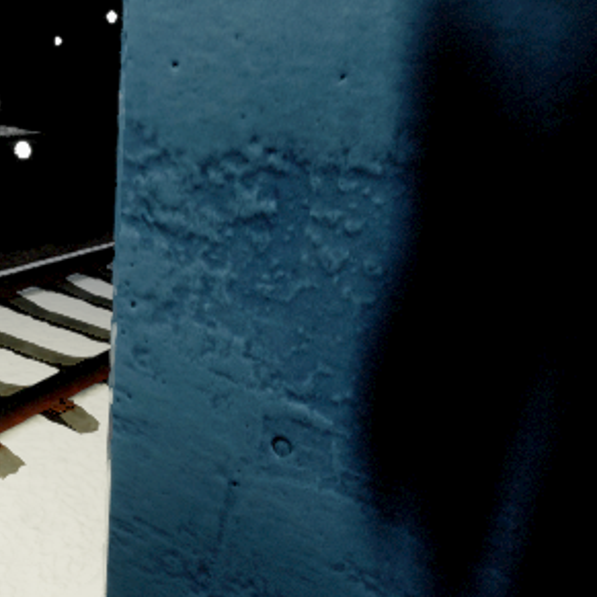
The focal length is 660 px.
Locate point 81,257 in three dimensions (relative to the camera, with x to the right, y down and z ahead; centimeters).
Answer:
(-267, -50, 787)

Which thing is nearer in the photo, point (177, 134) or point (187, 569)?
point (177, 134)

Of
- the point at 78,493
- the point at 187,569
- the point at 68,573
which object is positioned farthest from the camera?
the point at 78,493

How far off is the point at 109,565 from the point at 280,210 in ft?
3.31

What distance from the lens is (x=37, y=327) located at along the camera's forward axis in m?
6.30

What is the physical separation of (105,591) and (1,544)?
2154 mm

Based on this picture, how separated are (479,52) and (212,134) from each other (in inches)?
16.8

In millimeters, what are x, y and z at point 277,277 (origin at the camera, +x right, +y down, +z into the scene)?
(-42, -32, 1195)

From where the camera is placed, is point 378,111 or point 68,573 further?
point 68,573

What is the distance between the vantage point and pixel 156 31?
118cm

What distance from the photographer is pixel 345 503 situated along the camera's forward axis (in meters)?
1.24

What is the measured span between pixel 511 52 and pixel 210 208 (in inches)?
20.1

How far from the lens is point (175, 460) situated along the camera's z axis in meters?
1.38

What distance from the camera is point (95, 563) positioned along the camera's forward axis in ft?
11.3

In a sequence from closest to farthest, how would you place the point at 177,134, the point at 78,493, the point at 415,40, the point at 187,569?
the point at 415,40, the point at 177,134, the point at 187,569, the point at 78,493

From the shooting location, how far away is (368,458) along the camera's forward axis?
1204 mm

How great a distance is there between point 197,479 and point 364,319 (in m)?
0.52

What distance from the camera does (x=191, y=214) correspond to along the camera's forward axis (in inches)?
48.5

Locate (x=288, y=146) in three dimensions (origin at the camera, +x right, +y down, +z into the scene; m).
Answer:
(-0.03, -0.24, 1.14)

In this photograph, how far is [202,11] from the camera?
1142 mm

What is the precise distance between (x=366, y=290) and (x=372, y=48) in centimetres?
36

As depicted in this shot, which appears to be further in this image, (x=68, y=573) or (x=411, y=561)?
(x=68, y=573)

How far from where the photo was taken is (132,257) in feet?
4.28
